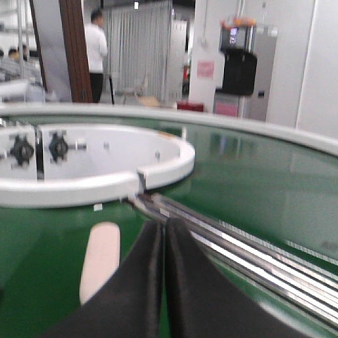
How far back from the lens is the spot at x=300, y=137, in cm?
Depth: 129.3 cm.
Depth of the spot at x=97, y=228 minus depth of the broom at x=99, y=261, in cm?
It's 7.1 cm farther away.
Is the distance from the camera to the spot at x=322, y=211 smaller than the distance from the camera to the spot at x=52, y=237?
no
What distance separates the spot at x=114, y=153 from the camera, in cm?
The camera is 116.9 cm from the spot at x=114, y=153.
